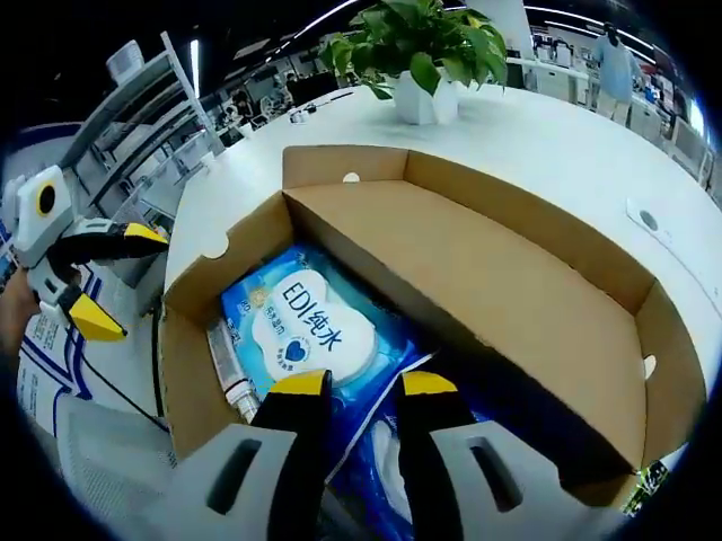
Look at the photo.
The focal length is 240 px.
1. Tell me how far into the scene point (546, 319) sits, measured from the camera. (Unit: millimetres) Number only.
82
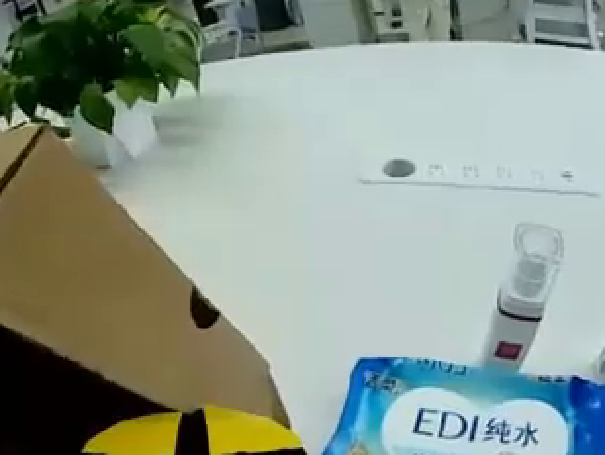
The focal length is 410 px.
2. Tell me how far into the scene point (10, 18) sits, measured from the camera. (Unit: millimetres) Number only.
4602
